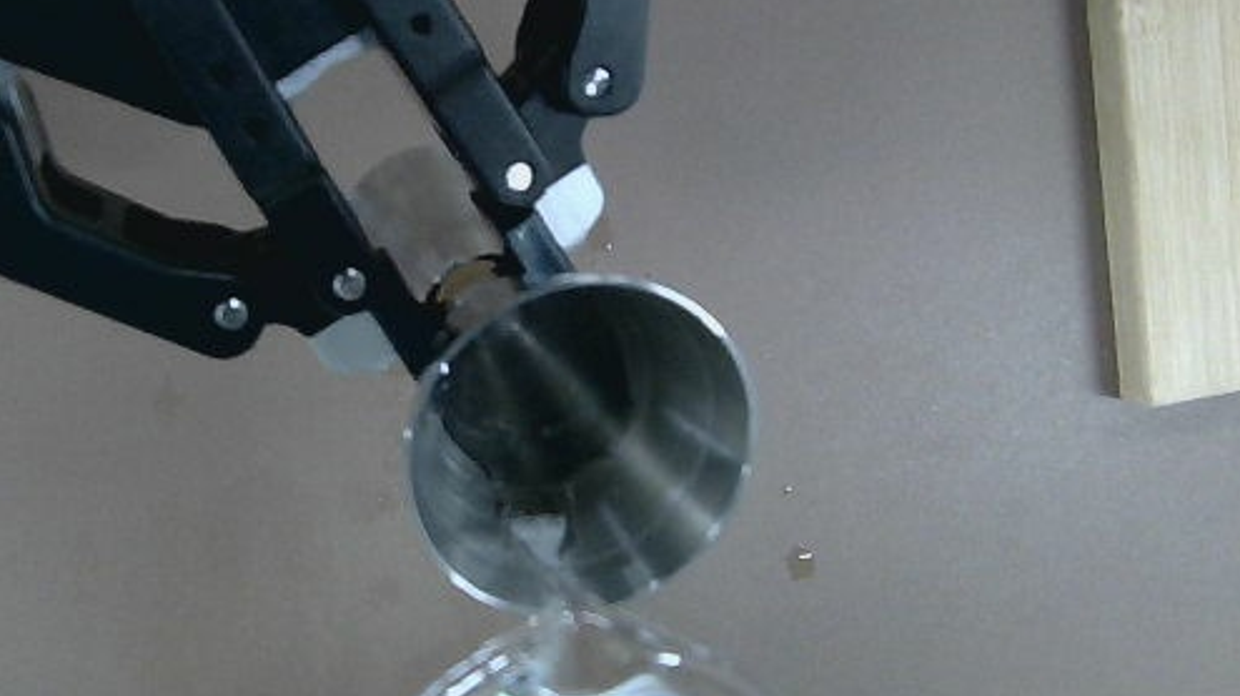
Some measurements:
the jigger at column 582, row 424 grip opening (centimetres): 4.6
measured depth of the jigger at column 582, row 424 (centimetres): 17.8
